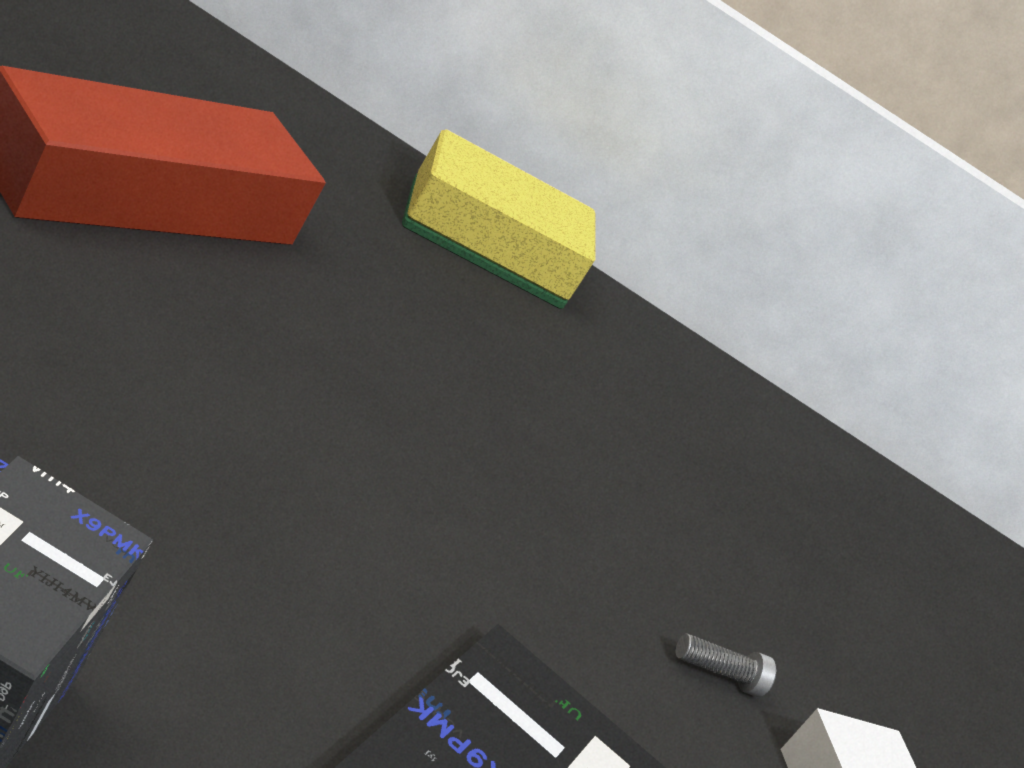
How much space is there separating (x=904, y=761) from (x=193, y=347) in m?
0.353

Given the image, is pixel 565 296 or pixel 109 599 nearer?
pixel 109 599

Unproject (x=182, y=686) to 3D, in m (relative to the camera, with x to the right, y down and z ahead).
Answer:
(-0.110, 0.101, 0.531)

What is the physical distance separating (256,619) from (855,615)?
0.356 meters

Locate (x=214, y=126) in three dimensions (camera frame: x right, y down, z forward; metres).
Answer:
(-0.144, -0.125, 0.768)

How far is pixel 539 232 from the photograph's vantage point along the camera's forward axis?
884mm

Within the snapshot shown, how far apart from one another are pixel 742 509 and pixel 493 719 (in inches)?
11.42

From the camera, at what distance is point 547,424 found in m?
0.797

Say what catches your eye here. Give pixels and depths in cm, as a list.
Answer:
- bolt (729,664): 68.8 cm

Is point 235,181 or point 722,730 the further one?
point 235,181

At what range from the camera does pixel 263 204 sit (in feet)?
2.534

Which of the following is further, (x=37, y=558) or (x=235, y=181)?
(x=235, y=181)

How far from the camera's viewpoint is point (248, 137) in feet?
2.550

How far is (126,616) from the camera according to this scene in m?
0.542

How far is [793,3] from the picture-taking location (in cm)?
271.7

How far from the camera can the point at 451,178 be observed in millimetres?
874

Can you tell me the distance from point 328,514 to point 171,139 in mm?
206

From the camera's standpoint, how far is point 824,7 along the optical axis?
270.7 cm
